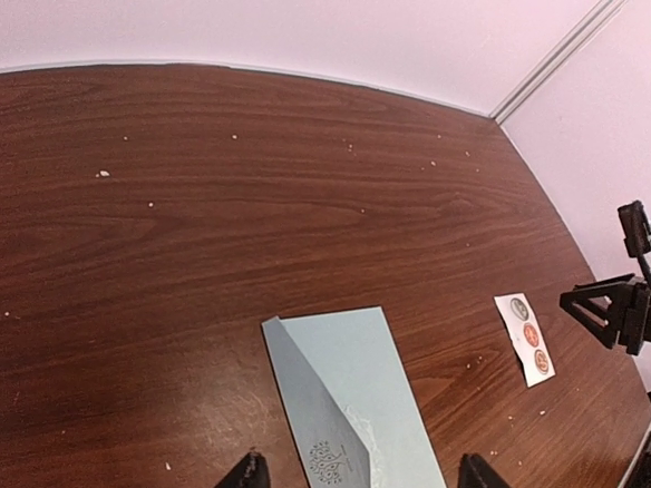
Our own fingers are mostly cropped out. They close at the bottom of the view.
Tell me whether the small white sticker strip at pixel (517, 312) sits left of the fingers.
no
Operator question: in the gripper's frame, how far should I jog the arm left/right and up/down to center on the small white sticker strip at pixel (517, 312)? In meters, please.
Go 0.191 m right and 0.130 m down.
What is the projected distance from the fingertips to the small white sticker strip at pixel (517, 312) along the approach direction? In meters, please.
Close to 0.318 m.
